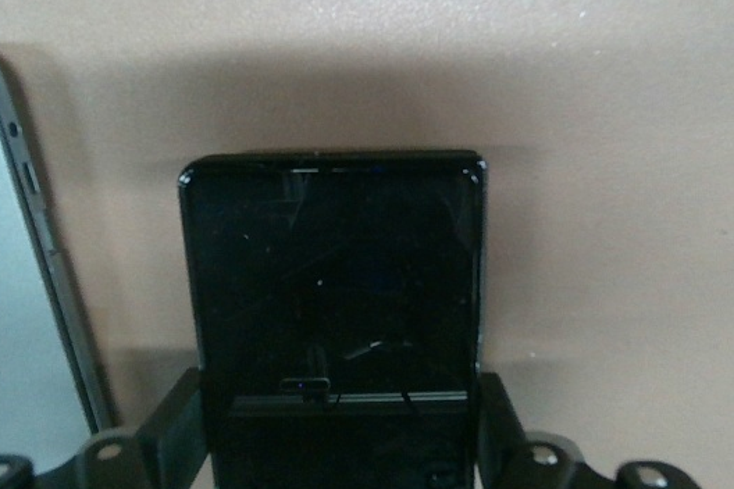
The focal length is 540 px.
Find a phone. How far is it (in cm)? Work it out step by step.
Location: (334, 263)
Edge pixels: (199, 341), (479, 338)
Size in the image = √((479 − 199)² + (341 − 338)²) = 280 px
Real size ≈ 7.2 cm
Depth = focal length × real size / size in the image = 540 × 7.2 / 280 = 13.9 cm
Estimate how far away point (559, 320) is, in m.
0.147
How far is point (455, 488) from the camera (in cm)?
14.4
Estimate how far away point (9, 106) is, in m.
0.129
